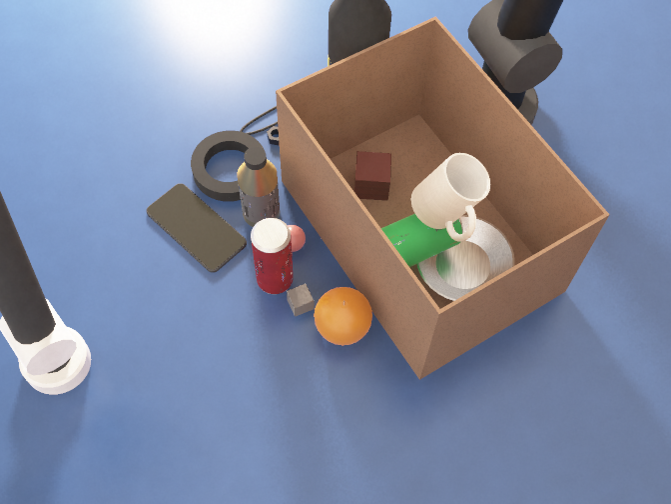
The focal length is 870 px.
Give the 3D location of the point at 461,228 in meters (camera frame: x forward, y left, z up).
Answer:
(1.230, -0.179, 0.033)

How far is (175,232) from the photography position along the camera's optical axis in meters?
1.295

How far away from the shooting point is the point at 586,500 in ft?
3.695

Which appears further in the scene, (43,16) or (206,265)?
(43,16)

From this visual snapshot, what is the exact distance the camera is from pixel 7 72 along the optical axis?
1.442 meters

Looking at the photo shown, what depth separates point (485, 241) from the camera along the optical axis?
1.293 metres

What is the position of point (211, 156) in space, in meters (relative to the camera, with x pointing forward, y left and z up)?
(1.366, 0.194, 0.149)

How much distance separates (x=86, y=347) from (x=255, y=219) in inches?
11.78

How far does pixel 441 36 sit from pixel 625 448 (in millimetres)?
620

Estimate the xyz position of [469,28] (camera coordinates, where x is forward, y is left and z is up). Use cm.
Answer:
(129.0, -20.0, 33.2)

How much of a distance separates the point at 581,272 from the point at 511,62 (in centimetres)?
32.5

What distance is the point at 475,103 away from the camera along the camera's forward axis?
123.2cm

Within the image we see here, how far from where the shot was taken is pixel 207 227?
1.300 meters

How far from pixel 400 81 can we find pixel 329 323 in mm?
390

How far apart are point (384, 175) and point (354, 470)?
431 mm

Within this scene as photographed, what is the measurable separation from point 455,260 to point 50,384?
0.590 meters

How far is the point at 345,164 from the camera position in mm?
1365

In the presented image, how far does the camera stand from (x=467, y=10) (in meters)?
1.528

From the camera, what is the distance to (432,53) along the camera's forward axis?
1.275m
